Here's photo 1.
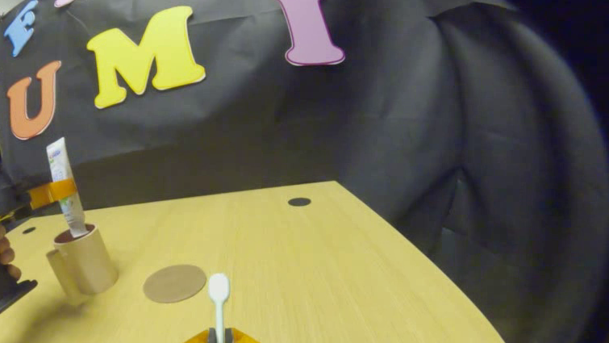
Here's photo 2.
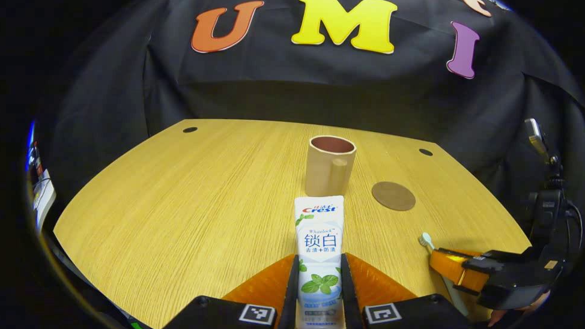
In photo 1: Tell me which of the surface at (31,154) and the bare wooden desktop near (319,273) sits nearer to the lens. bare wooden desktop near (319,273)
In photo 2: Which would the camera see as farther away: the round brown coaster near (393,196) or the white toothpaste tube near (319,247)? round brown coaster
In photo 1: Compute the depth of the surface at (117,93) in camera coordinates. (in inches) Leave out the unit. 24.0
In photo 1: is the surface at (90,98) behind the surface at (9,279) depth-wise Yes
